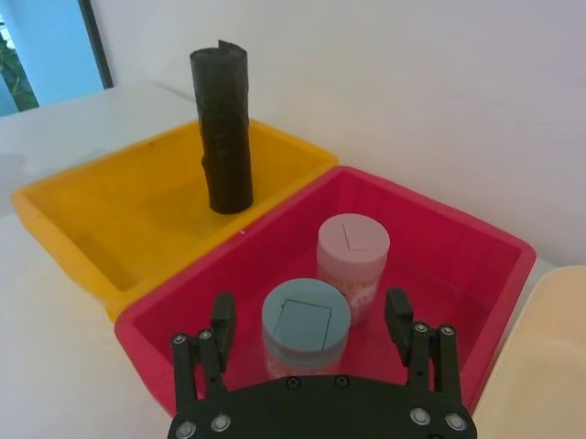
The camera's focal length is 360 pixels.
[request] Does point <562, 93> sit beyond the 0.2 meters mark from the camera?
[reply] yes
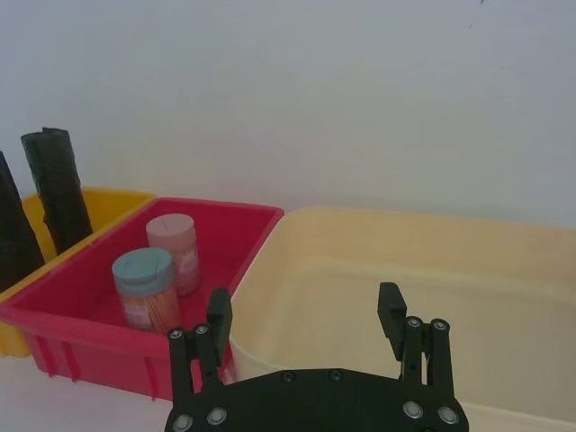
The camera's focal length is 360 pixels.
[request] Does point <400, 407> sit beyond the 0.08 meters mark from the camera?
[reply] yes
